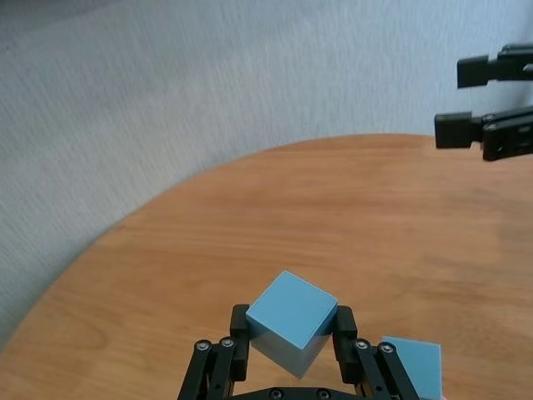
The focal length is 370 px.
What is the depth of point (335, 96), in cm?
63.5
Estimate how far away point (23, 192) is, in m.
0.365
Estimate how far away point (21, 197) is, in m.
0.365
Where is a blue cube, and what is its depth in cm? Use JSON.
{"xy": [290, 317], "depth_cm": 15.8}
